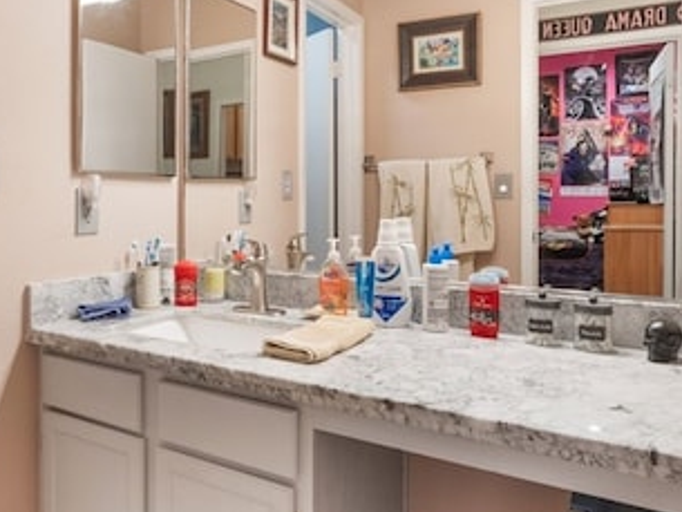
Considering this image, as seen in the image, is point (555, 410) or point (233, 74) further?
point (233, 74)

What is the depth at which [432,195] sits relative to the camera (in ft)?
5.16

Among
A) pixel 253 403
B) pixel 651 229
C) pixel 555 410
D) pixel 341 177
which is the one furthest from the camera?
pixel 341 177

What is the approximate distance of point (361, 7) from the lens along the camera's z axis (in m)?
1.61

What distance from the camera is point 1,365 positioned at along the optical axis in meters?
1.37

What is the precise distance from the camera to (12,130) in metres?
1.33

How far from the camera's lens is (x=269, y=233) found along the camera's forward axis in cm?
181

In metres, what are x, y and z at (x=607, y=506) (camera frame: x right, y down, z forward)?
(0.44, 0.42, 1.12)

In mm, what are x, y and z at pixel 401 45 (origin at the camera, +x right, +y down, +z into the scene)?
(155, -581, 1569)

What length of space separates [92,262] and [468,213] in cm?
105

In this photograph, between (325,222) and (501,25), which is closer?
(501,25)

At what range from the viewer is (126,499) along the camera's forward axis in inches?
52.7

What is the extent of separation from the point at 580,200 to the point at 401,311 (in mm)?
495

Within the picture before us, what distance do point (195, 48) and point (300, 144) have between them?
518 millimetres

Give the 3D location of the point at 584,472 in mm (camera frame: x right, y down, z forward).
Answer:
(350, 316, 961)

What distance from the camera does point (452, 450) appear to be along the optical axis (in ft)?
3.38

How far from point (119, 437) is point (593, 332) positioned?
3.58 feet

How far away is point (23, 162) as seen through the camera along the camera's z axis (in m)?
1.37

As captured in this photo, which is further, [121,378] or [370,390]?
[121,378]

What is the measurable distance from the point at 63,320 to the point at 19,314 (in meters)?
0.12

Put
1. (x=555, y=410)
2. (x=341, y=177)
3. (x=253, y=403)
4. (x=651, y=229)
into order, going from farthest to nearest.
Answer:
(x=341, y=177) > (x=651, y=229) > (x=253, y=403) > (x=555, y=410)

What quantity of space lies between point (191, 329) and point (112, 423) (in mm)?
329

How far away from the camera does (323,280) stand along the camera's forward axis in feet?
5.35
